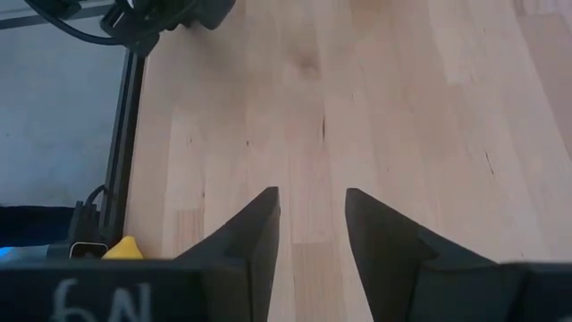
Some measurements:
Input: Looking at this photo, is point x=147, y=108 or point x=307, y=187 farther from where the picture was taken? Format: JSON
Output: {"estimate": "point x=147, y=108"}
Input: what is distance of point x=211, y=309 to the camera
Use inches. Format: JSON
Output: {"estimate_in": 1.7}
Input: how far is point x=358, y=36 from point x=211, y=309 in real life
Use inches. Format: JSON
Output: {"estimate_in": 15.0}
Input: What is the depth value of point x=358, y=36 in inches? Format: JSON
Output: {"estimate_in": 14.3}
